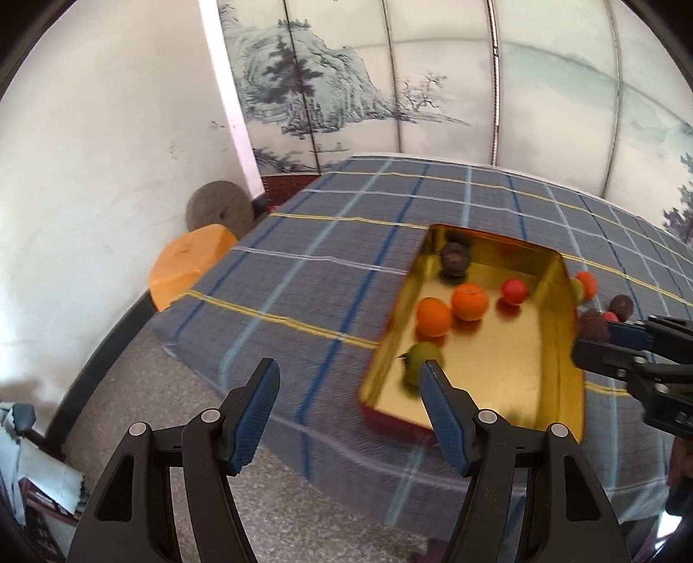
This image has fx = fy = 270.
Check whether the distance from the camera to the spot at (343, 331) is below 50 centimetres.
Answer:
yes
Work out how far the spot at (403, 298) is from the camera's viewpoint. Round it. Reply in plain English.
Answer:
About 24 centimetres.
Tell me the distance from the viewpoint to the spot at (131, 347). Round it. Reply in plain English.
Answer:
About 111 centimetres from the camera.
Along the viewing direction, how far away is the spot at (194, 132)? Round it. Reply in plain English.
Answer:
The camera is 118 centimetres from the spot at (194, 132).
The spot at (360, 260) — depth? Round it. Reply in plain English.
Answer:
Estimated at 35 centimetres.
